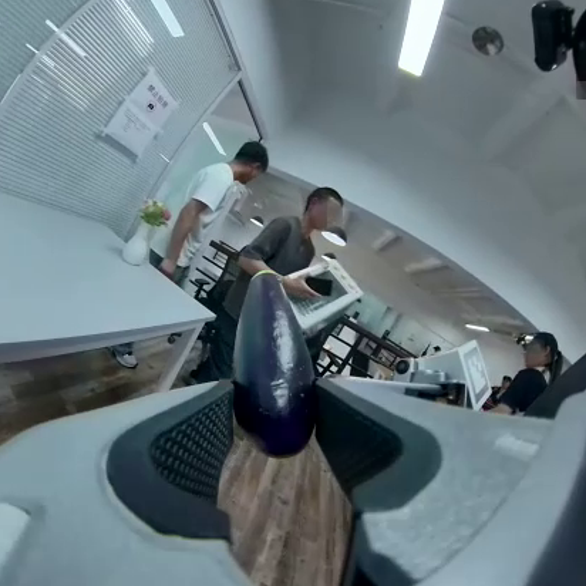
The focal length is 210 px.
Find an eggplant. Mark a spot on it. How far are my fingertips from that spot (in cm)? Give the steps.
Where the fingertips would meet: at (295, 374), depth ≈ 11.0 cm
Eggplant: at (273, 369), depth ≈ 10.6 cm
Forward = object depth − fingertip depth = 10.6 − 11.0 = -0.4 cm
Right of the fingertips ≈ -1.1 cm
Down from the fingertips ≈ -0.5 cm
Distance = √(forward² + right² + down²) = √((-0.4)² + (-1.1)² + (-0.5)²) = 1.3 cm
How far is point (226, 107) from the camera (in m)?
1.686
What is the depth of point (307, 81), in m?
2.351
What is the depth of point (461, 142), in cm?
215.5
